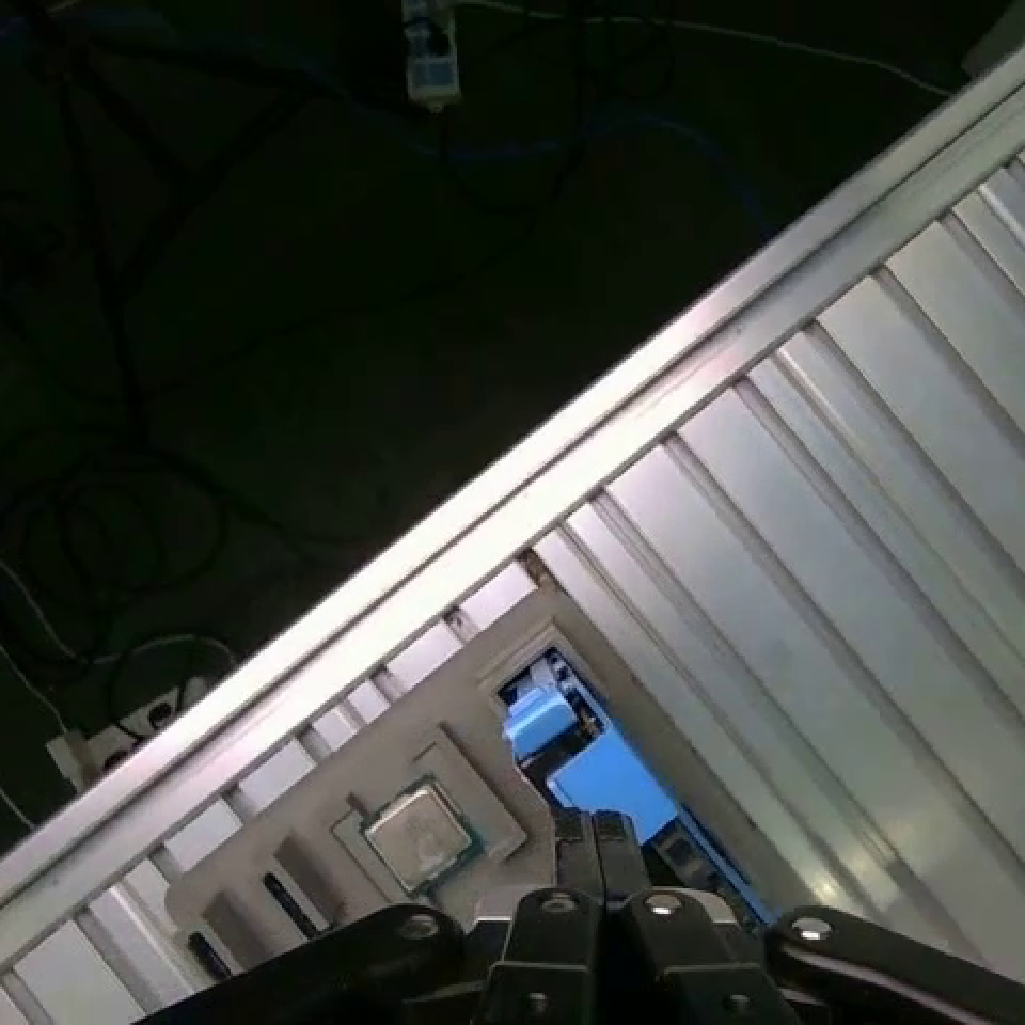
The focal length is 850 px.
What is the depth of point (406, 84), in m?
1.195
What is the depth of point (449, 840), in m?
0.333
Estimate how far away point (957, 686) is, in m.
0.360
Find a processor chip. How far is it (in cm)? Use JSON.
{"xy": [417, 833], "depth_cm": 33.3}
